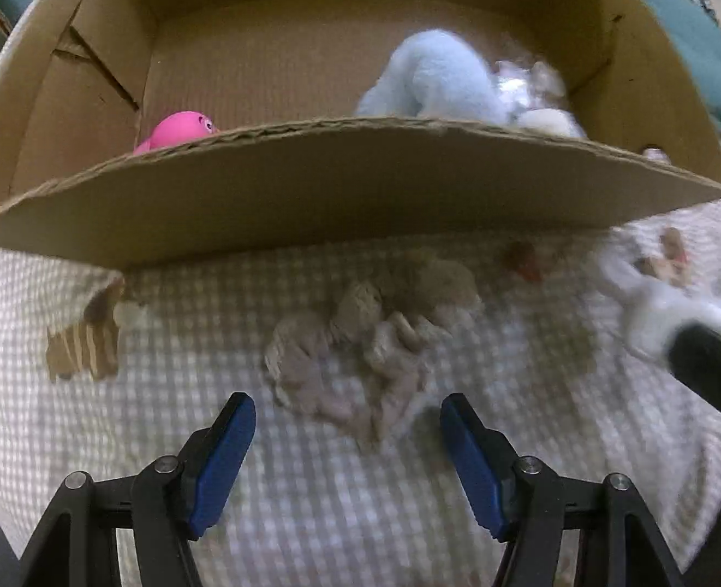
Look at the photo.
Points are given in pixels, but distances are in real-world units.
What's the straight distance from the point at (130, 264) over to the point at (327, 263)? No need to be exact. -> 9cm
Please tell me the depth of the point at (243, 579) as seen from the camera. No need to be exact. -> 8cm
Tell me the distance between the camera and the point at (91, 135). No need to be exact. -> 10cm
What is the true 3D distance from the point at (260, 345) to the point at (596, 409)? No need to be exact. -> 15cm
